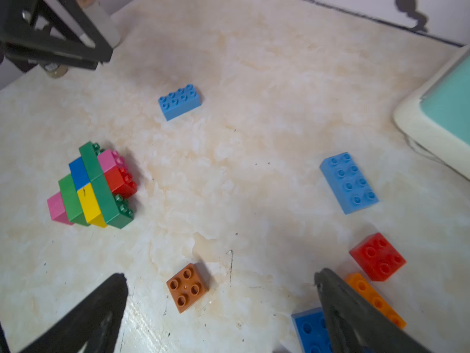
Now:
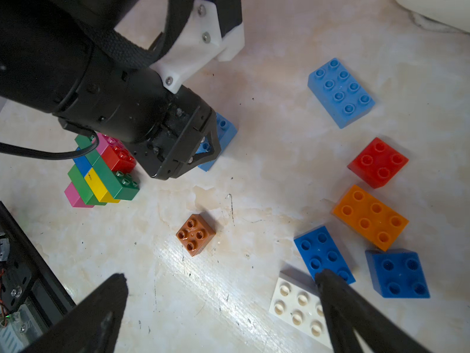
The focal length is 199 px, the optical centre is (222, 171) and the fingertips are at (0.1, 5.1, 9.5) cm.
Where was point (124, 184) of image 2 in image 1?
[122, 210]
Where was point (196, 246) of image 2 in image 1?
[187, 301]
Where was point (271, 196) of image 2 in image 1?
[274, 263]
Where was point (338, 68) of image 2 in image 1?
[350, 162]
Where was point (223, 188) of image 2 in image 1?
[225, 241]
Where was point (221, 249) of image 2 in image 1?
[211, 311]
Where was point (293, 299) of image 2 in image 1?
out of view
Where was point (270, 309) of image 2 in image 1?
out of view
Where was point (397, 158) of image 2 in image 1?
[397, 258]
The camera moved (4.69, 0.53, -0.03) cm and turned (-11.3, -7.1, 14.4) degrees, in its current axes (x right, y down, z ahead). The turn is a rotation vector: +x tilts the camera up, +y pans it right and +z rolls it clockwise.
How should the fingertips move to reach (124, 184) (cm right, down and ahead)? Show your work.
Same point in image 1: (122, 210)
Lens distortion: small
Corrected for the turn = (122, 210) rotated by (11.3, 7.1, -14.4) degrees = (160, 188)
Parallax in x = 160 − 124 = 36 px
Pixels from centre = 160 − 222 = -62 px
Depth = (focal length × move right − pixels from centre × move ahead) ÷ parallax = (199 × 4.69 − (-62) × (-0.03)) ÷ 36 = (933.31 − 1.86) ÷ 36 = 931.45 ÷ 36 = 25.9 cm
Right of the camera ≈ -12.8 cm
Down from the camera ≈ 1.5 cm
From the fingertips = (right, down, depth) − fingertips = (-12.8, 1.5, 25.9) − (0.1, 5.1, 9.5) = (-12.9, -3.6, 16.4) cm
Would closing now pinch that exact spot? no
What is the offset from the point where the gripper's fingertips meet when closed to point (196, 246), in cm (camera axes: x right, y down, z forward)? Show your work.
Same point in image 1: (187, 301)
Lens distortion: small
Corrected for the turn = (187, 301) rotated by (11.3, 7.1, -14.4) degrees = (239, 252)
Parallax in x = 239 − 196 = 43 px
Pixels from centre = 239 − 222 = 17 px
Depth = (focal length × move right − pixels from centre × move ahead) ÷ parallax = (199 × 4.69 − 17 × (-0.03)) ÷ 43 = (933.31 − (-0.51)) ÷ 43 = 933.82 ÷ 43 = 21.7 cm
Right of the camera ≈ -2.8 cm
Down from the camera ≈ 7.6 cm
From the fingertips = (right, down, depth) − fingertips = (-2.8, 7.6, 21.7) − (0.1, 5.1, 9.5) = (-2.9, 2.5, 12.2) cm
Would closing now pinch that exact spot? no
